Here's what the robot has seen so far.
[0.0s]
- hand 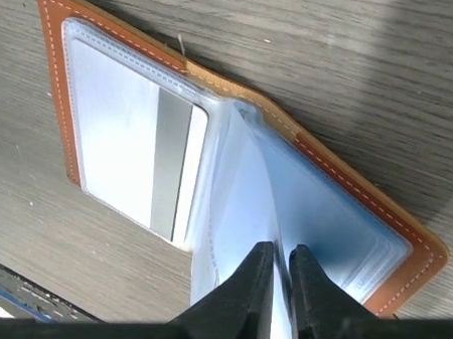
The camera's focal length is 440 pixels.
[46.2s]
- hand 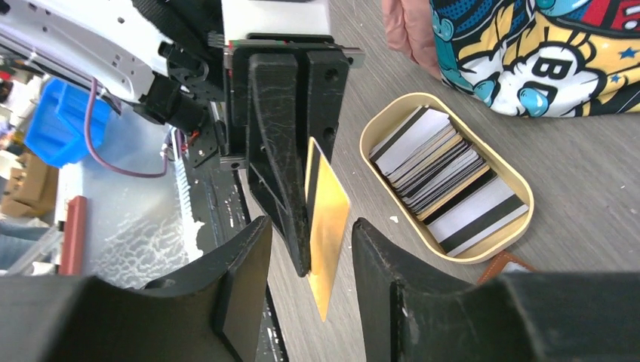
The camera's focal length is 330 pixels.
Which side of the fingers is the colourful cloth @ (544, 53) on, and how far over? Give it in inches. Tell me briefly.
Maybe 8.8 in right.
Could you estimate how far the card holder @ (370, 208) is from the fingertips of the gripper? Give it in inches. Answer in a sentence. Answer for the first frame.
The card holder @ (370, 208) is 1.5 in away.
